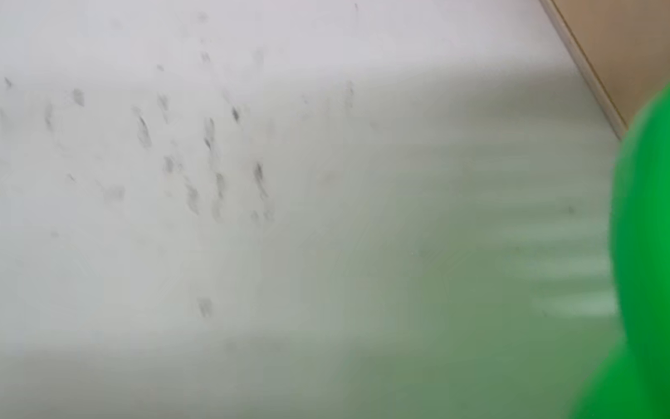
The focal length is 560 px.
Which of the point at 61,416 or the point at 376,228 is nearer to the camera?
the point at 61,416

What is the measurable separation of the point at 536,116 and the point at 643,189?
0.145 meters

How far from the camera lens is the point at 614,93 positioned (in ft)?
0.800

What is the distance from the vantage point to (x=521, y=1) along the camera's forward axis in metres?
0.280

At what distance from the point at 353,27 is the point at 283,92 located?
49 mm

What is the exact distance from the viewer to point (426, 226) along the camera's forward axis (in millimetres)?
203

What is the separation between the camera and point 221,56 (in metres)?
0.232

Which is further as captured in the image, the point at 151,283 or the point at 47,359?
the point at 151,283

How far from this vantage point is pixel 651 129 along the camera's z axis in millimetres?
110

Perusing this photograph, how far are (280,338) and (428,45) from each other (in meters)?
0.144

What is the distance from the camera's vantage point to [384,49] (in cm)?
25.0

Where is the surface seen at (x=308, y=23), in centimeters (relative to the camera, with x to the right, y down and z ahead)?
(-1.4, -7.7, 25.2)

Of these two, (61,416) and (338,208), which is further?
(338,208)

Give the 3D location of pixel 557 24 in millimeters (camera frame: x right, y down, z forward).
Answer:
(91, -74, 270)

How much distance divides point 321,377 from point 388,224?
5.8 centimetres

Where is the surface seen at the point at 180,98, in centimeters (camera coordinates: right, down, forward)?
(-6.3, -4.2, 21.6)

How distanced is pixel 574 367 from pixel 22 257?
0.172 metres

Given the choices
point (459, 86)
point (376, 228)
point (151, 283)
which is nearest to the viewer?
point (151, 283)

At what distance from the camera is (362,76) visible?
23.9 cm

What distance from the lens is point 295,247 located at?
189mm

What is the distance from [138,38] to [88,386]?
0.143m

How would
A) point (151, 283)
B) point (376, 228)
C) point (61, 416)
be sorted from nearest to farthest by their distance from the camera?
point (61, 416), point (151, 283), point (376, 228)

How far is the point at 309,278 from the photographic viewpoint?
18.4cm
